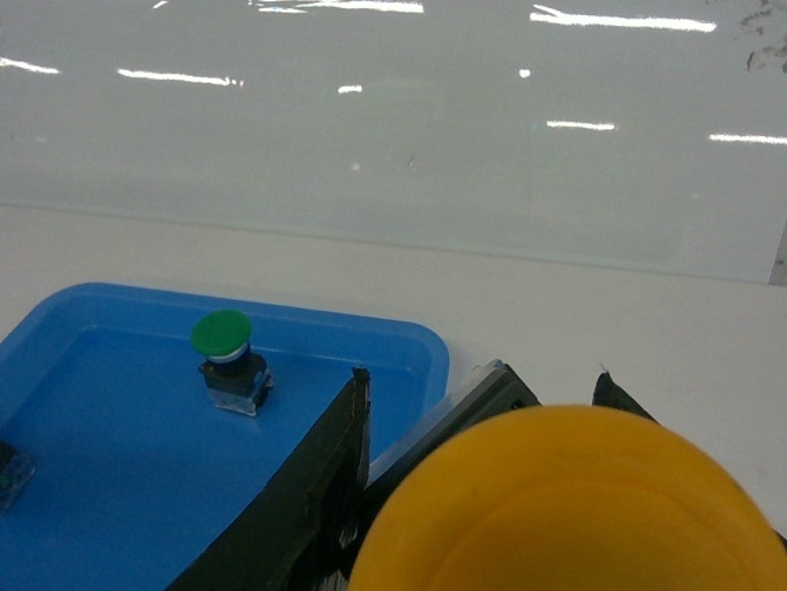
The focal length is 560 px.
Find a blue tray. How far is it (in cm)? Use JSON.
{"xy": [92, 388], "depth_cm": 41.4}
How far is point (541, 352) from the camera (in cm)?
45.0
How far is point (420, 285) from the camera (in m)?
0.509
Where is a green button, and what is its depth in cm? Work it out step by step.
Position in the image: (220, 333)
Opposite edges: (193, 347), (248, 319)
Apparent size = √((248 - 193)² + (347 - 319)²) = 62 px
Physical size ≈ 3.7 cm
Distance from the camera = focal length × physical size / apparent size = 560 × 3.7 / 62 = 33.4 cm
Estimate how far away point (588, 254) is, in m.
0.550
